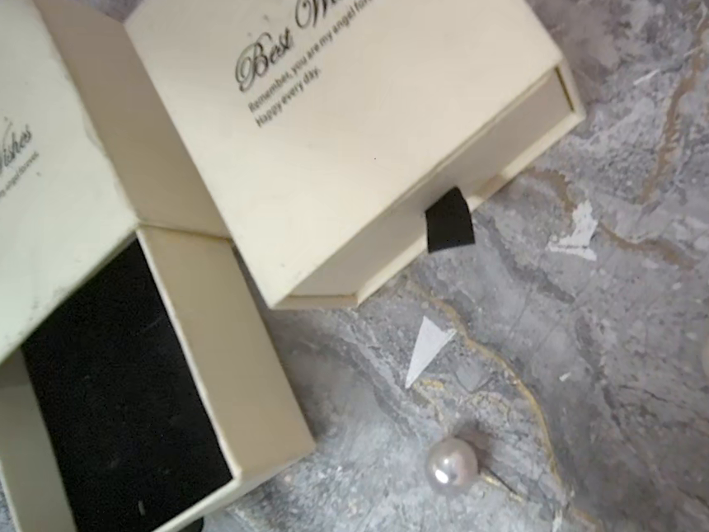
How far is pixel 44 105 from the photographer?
174 millimetres

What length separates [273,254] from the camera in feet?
0.427

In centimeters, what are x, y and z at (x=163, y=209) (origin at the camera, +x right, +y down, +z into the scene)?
(-4.7, -1.3, 16.3)

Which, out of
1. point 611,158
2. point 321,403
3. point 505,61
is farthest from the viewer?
point 321,403

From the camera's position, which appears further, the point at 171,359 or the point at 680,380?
the point at 171,359

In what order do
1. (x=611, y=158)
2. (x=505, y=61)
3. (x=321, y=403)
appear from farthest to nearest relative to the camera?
(x=321, y=403)
(x=611, y=158)
(x=505, y=61)

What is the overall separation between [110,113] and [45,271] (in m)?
0.043

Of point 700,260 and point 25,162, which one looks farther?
point 25,162

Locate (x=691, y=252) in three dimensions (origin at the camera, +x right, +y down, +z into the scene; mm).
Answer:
(78, -3, 115)

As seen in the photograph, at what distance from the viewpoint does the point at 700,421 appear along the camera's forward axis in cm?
11.1

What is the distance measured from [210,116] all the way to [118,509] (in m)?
0.105

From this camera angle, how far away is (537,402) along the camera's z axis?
5.19 inches

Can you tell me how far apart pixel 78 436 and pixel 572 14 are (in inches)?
6.93

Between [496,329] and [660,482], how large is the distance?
0.174 ft

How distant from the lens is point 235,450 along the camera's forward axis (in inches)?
5.35

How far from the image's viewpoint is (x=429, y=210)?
12.9 centimetres

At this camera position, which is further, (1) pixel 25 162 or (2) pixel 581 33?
(1) pixel 25 162

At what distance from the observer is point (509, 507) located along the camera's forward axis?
134mm

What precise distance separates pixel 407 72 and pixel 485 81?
0.68 inches

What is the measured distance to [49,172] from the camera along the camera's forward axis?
0.562 ft

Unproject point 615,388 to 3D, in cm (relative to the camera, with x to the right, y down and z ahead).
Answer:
(6.3, 2.8, 12.2)

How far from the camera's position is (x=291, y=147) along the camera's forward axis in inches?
5.14

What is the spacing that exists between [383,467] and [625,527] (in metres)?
0.066
